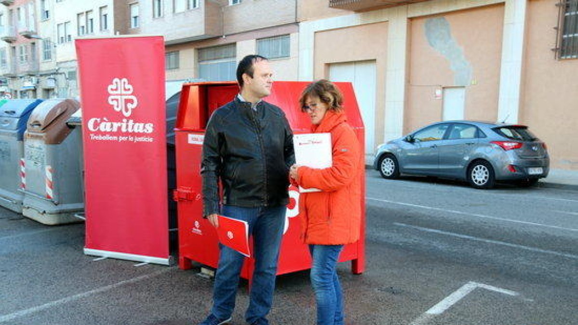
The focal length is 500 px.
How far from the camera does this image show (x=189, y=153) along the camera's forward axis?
185 inches

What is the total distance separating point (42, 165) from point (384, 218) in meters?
4.98

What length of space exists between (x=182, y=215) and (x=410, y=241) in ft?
9.78

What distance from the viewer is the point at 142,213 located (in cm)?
515

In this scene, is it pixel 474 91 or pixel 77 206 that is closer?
pixel 77 206

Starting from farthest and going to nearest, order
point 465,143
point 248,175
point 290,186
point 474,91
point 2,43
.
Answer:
point 2,43, point 474,91, point 465,143, point 290,186, point 248,175

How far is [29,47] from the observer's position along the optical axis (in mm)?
44562

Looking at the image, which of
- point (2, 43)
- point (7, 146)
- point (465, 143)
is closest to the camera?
point (7, 146)

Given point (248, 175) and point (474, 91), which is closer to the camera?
point (248, 175)

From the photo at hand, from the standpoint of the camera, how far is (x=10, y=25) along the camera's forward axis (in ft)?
156

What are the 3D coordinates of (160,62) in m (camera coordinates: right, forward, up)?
(-1.27, 4.92, 0.98)

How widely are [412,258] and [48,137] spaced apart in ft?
16.0

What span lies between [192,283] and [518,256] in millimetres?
3657

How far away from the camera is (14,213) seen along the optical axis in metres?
7.79

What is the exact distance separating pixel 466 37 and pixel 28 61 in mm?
41146

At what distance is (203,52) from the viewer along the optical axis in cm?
2772

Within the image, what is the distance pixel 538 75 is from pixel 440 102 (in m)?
3.42

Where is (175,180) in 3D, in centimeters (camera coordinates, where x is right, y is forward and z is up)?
(-136, 598, -22)

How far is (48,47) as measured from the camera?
41.3 metres

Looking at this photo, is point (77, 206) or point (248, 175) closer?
point (248, 175)

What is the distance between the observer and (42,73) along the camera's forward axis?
41938mm

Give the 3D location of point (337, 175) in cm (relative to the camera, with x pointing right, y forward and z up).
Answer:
(29, 300, -8)

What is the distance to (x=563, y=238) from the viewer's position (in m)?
6.56
